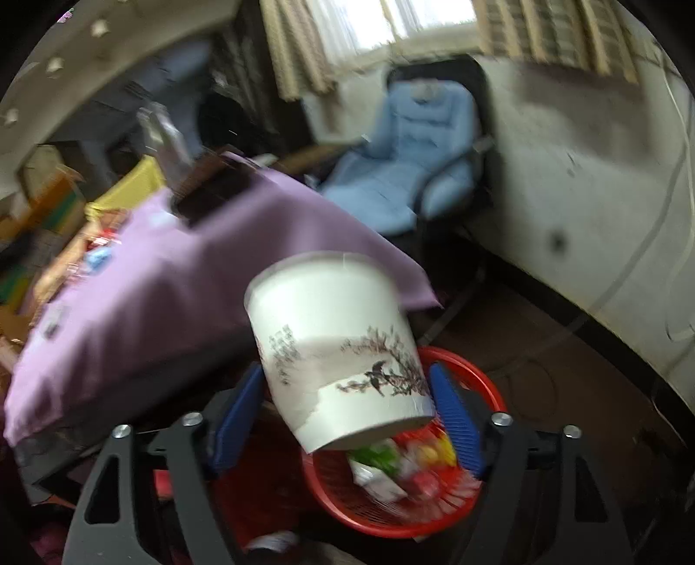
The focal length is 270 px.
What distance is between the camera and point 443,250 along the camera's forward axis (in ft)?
4.13

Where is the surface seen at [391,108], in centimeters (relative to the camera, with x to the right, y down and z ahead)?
(15.7, -69.3, 80.2)

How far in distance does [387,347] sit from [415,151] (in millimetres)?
953

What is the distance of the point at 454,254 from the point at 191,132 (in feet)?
16.47

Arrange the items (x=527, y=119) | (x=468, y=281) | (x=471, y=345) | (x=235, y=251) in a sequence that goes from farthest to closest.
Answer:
(x=468, y=281) → (x=471, y=345) → (x=527, y=119) → (x=235, y=251)

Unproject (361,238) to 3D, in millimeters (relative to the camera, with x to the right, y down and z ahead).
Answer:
(10, -50, 231)

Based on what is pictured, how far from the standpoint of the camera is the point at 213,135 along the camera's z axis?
205.3cm

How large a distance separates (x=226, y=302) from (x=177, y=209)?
0.09 metres

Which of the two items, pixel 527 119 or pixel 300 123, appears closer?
pixel 527 119

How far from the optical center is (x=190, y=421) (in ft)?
0.23

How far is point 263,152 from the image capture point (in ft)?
7.60

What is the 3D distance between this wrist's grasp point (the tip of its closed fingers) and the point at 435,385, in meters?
0.04

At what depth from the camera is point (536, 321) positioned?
0.85 metres

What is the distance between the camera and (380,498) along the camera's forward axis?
25.0 cm

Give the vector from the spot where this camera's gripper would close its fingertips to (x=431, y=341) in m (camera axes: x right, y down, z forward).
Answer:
(0.304, 0.130, 0.814)

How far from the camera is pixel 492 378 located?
77.2 cm

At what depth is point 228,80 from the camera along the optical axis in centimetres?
221.9

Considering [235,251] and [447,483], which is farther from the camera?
[447,483]

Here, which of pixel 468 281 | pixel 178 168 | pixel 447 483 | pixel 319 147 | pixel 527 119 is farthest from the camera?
pixel 319 147

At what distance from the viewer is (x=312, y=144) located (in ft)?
5.91

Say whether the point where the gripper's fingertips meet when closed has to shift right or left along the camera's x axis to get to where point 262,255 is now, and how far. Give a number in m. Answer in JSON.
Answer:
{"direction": "left", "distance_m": 0.074}

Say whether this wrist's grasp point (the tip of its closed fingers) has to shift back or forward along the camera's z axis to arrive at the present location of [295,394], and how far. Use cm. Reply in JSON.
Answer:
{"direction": "back", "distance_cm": 3.5}

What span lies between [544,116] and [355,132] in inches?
43.04

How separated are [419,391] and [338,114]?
167.9 cm

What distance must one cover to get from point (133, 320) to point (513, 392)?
948 mm

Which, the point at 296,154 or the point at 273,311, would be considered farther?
the point at 296,154

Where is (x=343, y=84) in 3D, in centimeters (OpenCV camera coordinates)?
(-3.2, -113.5, 110.7)
